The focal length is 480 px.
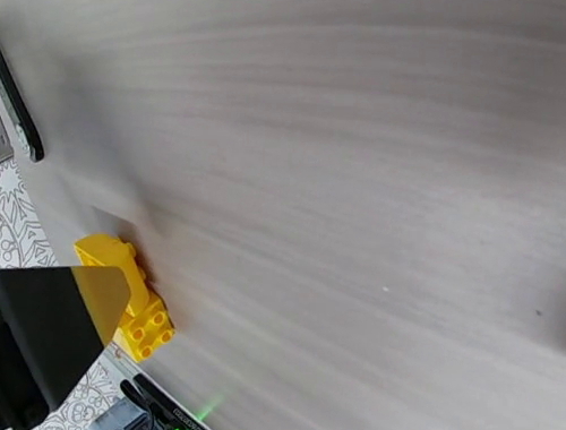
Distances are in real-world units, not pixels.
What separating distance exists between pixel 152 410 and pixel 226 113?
0.381 meters

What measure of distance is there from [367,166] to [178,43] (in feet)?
0.245

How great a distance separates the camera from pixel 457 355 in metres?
0.118

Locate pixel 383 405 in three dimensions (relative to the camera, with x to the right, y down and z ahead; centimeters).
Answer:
(3.5, 6.7, 15.6)

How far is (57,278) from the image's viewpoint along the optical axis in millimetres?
174

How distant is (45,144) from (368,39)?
0.291 metres

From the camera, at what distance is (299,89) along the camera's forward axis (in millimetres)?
114

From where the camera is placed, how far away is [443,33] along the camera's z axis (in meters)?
0.080

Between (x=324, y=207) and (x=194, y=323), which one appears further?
(x=194, y=323)

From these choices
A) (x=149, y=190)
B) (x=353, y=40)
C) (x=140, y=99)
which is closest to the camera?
(x=353, y=40)

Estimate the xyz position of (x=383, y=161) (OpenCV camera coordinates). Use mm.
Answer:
(22, -12, 107)

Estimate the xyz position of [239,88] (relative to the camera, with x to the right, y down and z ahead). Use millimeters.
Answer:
(-13, -35, 131)

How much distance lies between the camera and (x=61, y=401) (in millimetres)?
165

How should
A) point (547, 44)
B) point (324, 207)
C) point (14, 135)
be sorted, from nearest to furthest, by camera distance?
point (547, 44)
point (324, 207)
point (14, 135)

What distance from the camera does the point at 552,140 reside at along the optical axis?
0.074 meters

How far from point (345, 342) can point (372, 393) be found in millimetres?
23

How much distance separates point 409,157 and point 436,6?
0.035 meters

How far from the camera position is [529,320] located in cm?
9.6

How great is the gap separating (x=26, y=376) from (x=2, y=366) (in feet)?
0.038

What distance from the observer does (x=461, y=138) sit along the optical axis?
0.089m

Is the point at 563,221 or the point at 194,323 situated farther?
the point at 194,323

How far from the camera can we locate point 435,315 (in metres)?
0.118

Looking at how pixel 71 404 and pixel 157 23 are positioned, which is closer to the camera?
pixel 157 23
